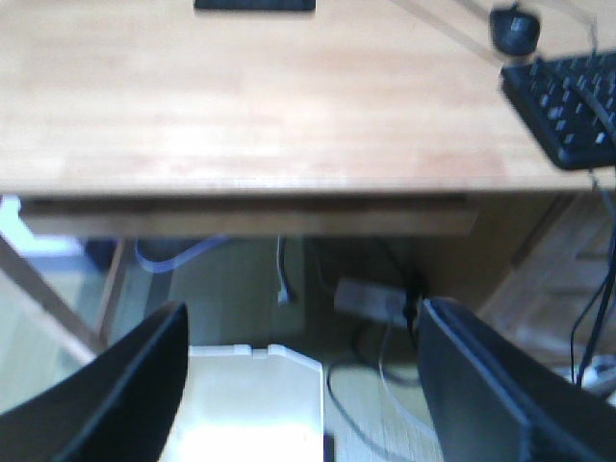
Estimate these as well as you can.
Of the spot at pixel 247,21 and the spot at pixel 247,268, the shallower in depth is the spot at pixel 247,21.
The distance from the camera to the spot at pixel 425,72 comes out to 60.1 centimeters.
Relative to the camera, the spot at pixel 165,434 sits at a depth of 9.7 centimeters.
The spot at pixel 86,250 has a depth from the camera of 113.5 centimeters.
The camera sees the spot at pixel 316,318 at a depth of 120.2 centimeters.
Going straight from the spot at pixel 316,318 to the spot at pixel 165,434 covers 112.7 centimeters.
